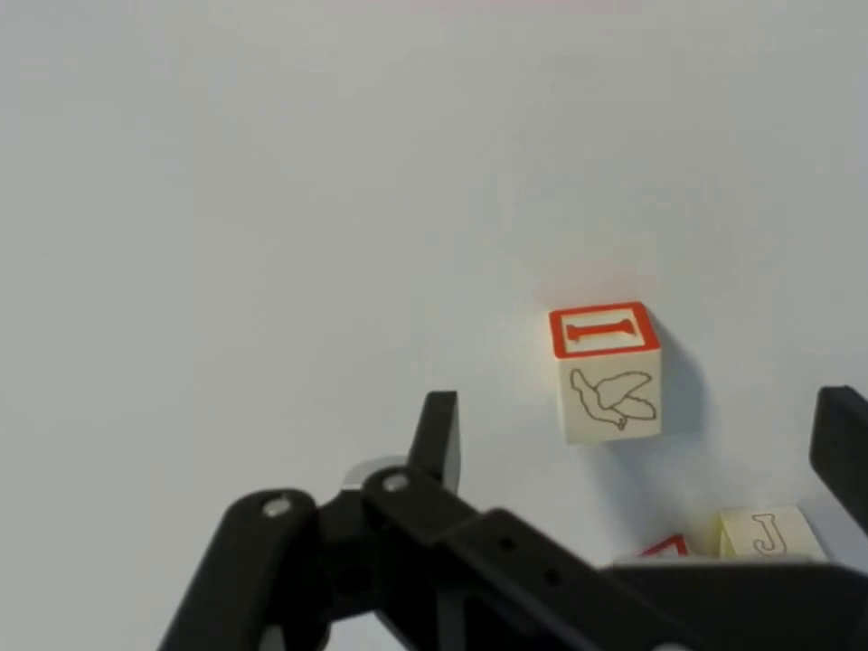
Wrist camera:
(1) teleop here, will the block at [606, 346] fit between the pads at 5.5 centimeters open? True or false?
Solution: True.
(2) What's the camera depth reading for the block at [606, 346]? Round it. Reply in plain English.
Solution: It's about 18 centimeters away.
